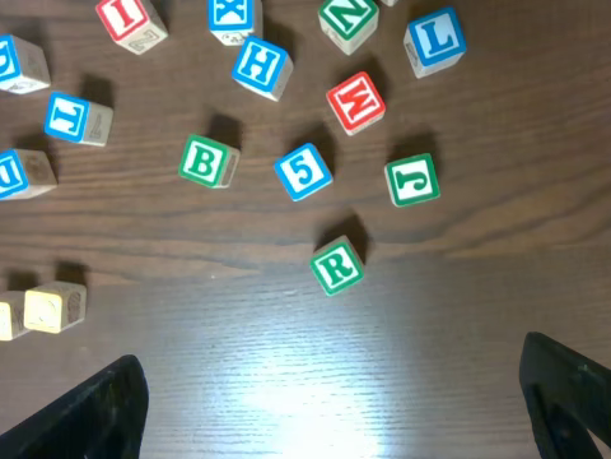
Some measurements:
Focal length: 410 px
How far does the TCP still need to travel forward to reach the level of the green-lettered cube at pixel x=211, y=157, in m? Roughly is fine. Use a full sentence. Moving straight along its axis, the tool tip reaches the level of the green-lettered cube at pixel x=211, y=157 after 0.21 metres.
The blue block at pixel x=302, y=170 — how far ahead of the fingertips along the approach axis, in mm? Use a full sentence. Measured along the approach axis, the fingertips are short of the blue block at pixel x=302, y=170 by 200 millimetres.
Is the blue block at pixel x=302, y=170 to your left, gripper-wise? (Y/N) Y
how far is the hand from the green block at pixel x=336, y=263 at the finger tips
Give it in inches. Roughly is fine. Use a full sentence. The green block at pixel x=336, y=263 sits 8 inches from the gripper's fingertips.
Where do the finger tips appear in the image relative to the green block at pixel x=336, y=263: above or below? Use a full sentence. The finger tips appear below the green block at pixel x=336, y=263 in the image.
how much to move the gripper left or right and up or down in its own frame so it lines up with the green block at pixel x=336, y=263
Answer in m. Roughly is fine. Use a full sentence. It's 0.01 metres to the right and 0.07 metres down in the gripper's frame.
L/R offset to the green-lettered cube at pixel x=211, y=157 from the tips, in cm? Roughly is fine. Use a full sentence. I need to move sideways to line up with the green-lettered cube at pixel x=211, y=157, and the move is 8 centimetres to the left.
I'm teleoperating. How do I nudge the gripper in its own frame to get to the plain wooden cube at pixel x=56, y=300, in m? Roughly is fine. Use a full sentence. It's 0.20 metres to the left, 0.11 metres down and 0.19 metres forward in the gripper's frame.
